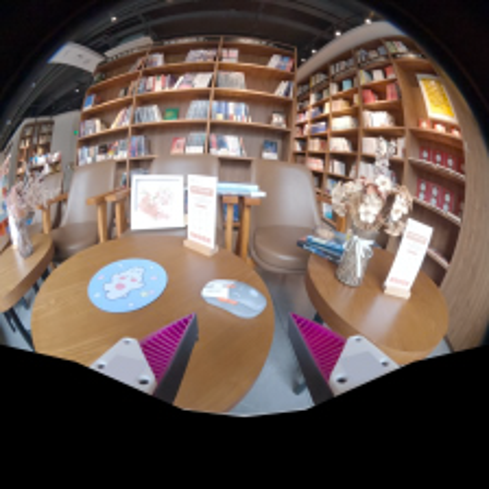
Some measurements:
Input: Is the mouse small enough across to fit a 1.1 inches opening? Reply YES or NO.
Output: NO
